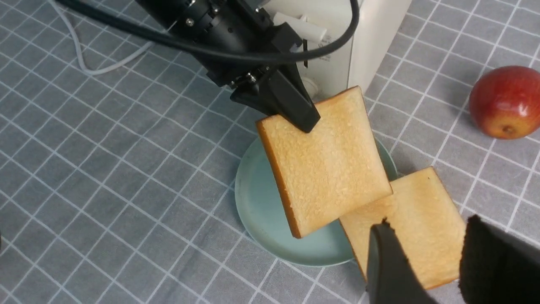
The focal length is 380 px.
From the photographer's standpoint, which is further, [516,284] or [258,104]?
[258,104]

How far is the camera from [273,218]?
17.54 inches

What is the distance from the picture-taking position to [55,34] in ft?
2.113

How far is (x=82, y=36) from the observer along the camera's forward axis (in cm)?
63.2

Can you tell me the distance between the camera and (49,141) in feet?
1.789

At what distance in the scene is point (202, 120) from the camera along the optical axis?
0.527 meters

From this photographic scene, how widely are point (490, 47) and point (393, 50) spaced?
0.127 meters

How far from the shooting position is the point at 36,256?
0.469 metres

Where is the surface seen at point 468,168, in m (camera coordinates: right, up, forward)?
(0.221, -0.011, 0.447)

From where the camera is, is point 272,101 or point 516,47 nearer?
point 272,101

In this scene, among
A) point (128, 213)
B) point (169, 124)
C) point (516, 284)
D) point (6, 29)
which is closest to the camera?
point (516, 284)

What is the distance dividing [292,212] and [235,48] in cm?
15.1

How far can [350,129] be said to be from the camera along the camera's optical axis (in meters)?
0.354

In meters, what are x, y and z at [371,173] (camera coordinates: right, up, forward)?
(0.089, -0.014, 0.365)

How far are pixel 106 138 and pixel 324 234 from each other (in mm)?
329

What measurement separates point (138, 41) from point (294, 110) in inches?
15.73

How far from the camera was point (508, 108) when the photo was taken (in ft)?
1.328

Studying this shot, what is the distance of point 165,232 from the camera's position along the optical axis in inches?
18.11

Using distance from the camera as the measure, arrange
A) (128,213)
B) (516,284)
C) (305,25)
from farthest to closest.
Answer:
(128,213) → (305,25) → (516,284)

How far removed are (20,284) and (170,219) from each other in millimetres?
192

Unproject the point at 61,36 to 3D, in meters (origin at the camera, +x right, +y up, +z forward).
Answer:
(-0.360, 0.204, 0.640)

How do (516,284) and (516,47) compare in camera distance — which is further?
(516,47)

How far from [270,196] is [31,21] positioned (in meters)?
0.550
